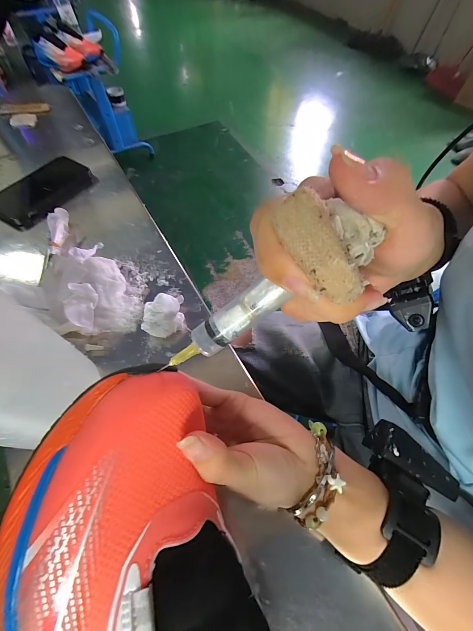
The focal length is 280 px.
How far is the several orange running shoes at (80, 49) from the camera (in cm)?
120.2
